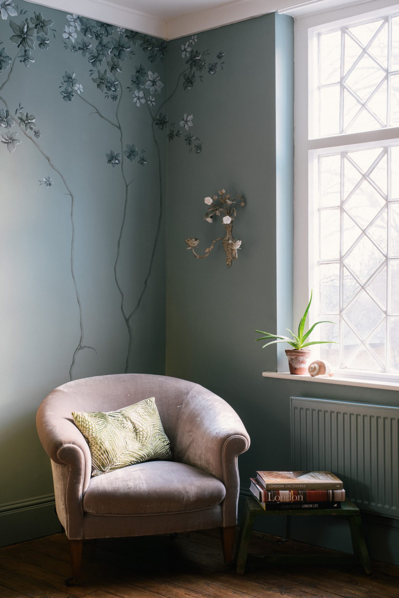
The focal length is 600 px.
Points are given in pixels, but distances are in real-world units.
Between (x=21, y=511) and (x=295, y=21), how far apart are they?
2778mm

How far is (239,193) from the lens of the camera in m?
3.11

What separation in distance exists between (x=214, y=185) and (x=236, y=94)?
18.8 inches

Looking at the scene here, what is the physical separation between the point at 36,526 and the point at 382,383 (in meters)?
1.78

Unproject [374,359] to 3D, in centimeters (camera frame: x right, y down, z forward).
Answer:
(83, 28, 282)

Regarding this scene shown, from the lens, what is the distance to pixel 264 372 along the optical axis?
3.01 metres

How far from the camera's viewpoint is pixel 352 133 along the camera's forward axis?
2.89 meters

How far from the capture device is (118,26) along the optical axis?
3.19 metres

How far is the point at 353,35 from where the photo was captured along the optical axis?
114 inches

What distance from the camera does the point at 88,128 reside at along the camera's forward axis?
122 inches

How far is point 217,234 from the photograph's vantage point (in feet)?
10.5

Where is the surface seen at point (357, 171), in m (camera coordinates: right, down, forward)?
(0.77, -0.62, 2.89)

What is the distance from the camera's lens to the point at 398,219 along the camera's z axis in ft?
9.08

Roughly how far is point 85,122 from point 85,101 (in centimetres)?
10

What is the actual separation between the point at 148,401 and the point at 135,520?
637 millimetres

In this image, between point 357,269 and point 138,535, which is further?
point 357,269

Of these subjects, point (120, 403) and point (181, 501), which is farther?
point (120, 403)

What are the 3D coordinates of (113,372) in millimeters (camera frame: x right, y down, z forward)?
(-469, 400, 3246)

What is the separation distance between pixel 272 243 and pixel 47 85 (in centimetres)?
135

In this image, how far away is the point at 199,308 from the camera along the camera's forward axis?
3311mm

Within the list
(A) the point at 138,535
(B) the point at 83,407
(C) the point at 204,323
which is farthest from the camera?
(C) the point at 204,323

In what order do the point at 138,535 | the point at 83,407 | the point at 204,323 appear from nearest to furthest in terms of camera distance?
1. the point at 138,535
2. the point at 83,407
3. the point at 204,323

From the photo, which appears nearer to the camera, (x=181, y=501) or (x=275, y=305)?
(x=181, y=501)
